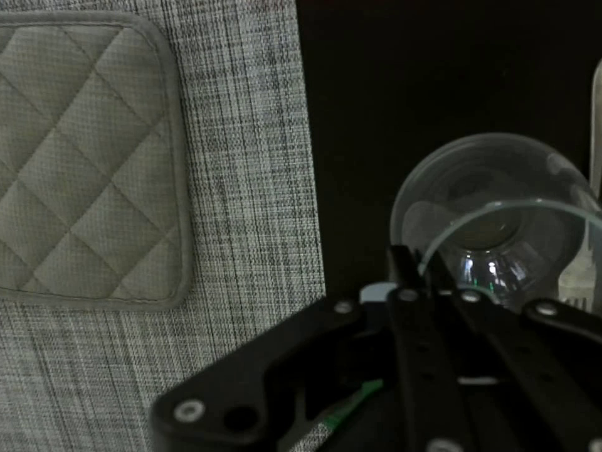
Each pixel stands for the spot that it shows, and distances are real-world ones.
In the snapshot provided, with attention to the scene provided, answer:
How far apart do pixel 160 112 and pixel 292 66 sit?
0.094 m

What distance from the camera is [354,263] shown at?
12.54 inches

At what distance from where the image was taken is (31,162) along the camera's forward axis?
1.130 feet

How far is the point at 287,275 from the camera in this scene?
33.3cm

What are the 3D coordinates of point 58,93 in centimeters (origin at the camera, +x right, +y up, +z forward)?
(-16.4, 9.0, 32.3)

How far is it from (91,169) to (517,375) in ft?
1.051

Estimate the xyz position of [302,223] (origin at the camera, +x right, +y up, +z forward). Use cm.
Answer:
(0.1, 0.2, 31.8)

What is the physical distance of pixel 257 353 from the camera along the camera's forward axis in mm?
102

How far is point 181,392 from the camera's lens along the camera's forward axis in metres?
0.091

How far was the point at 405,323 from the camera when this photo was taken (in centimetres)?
10.8

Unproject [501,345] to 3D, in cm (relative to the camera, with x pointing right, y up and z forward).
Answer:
(4.3, -2.5, 9.5)

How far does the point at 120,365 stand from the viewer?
39.5 cm

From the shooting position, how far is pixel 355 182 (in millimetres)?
301

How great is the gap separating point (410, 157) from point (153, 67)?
17.5 centimetres

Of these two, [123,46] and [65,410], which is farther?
[65,410]

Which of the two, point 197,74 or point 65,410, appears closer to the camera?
point 197,74

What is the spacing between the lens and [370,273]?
1.042ft

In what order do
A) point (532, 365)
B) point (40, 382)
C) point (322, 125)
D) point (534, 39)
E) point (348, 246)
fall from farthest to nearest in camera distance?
point (40, 382)
point (348, 246)
point (322, 125)
point (534, 39)
point (532, 365)

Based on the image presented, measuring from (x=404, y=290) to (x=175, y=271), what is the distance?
248mm

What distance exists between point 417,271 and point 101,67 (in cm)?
26.4

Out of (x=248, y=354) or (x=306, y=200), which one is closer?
(x=248, y=354)

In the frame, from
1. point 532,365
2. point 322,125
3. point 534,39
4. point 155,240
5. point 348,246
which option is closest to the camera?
point 532,365

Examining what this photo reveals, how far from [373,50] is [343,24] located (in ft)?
0.076
